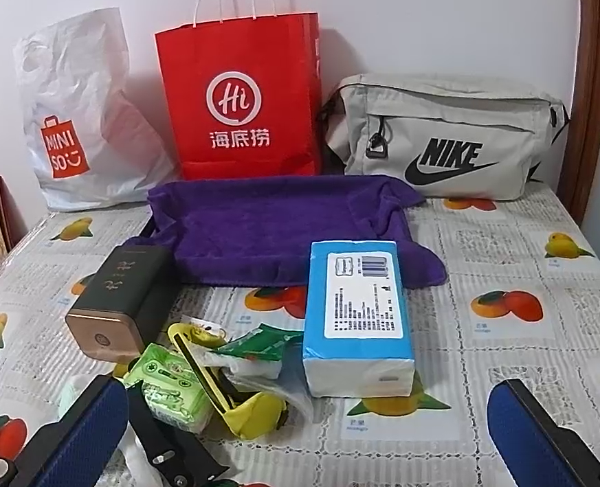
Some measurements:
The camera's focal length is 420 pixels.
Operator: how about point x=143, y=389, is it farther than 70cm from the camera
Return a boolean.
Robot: False
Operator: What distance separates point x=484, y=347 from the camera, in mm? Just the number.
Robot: 379
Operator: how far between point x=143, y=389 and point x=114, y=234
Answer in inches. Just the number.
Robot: 14.5
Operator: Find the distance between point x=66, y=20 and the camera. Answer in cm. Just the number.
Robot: 48.2
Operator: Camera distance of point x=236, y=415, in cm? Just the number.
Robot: 28.0
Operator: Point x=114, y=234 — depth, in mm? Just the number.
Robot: 604
